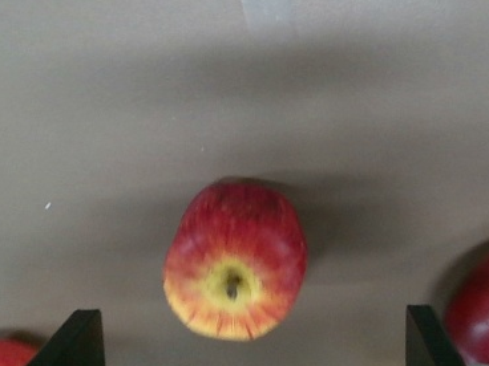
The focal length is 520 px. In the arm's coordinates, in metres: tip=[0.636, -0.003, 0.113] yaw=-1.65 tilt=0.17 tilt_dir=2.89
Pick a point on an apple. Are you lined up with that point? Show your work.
Apple: pixel (235, 257)
Spot straight below the gripper: (271, 221)
Error right in the picture ≈ -0.015 m
Error up in the picture ≈ -0.011 m
Picture right, in the arm's axes = (cos(yaw), sin(yaw)) = (cos(-1.65), sin(-1.65)) = (-0.079, -0.997)
Picture up, in the arm's axes = (-sin(yaw), cos(yaw)) = (0.997, -0.079)
Move = error right × picture right + error up × picture up = -0.015 × (-0.079, -0.997) + (-0.011) × (0.997, -0.079) = (-0.010, 0.016) m
Goal = tip + move = (0.636, -0.003) + (-0.010, 0.016) = (0.626, 0.013) m
Length of the move = √((-0.010)² + 0.016²) = 0.019 m
Lined up (within 0.02 m)? 0.019 < 0.02, so yes
